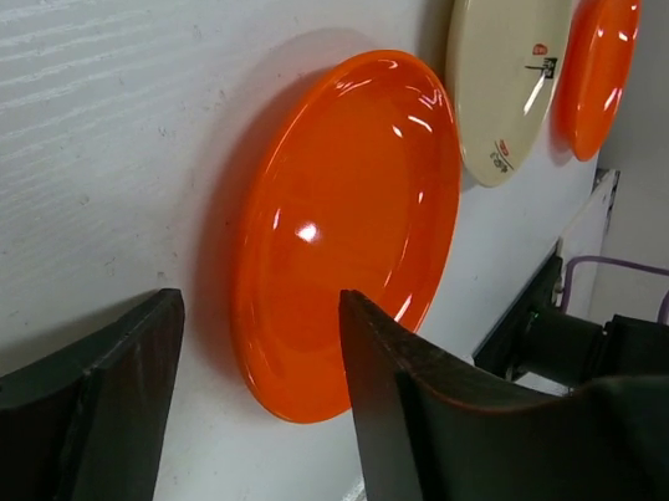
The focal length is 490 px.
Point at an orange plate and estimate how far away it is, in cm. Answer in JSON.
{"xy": [352, 206], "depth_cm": 20.2}
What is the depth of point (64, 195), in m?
0.118
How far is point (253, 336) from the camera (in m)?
0.168
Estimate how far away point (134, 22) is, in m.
0.120
